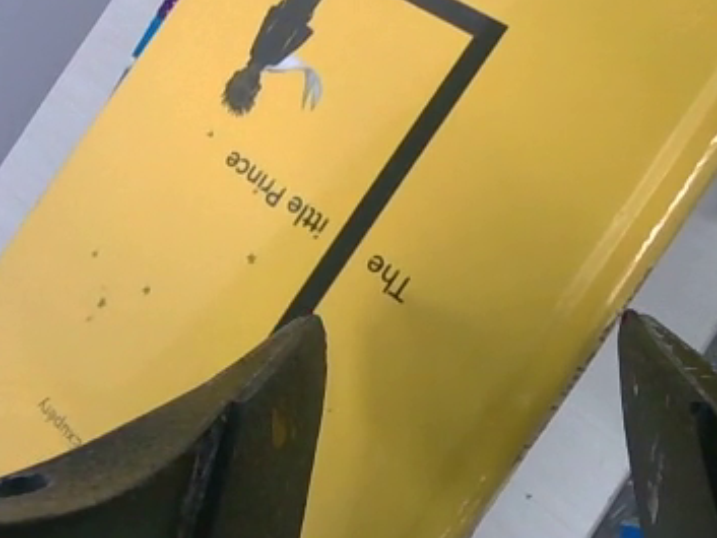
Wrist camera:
From this vantage point, how far off is the yellow book @ (x=490, y=147)?
Options: 32.7 cm | 4.6 cm | 17.1 cm | 8.9 cm
17.1 cm
In this picture, how far from the camera is the point at (x=563, y=331)?
Options: 7.1 cm | 3.2 cm | 15.5 cm
15.5 cm
Tell me if the point at (x=47, y=78) is farther away than the point at (x=506, y=23).
Options: Yes | No
Yes
what is distance of the point at (x=299, y=421) to the camera
Options: 6.2 cm | 12.9 cm
12.9 cm
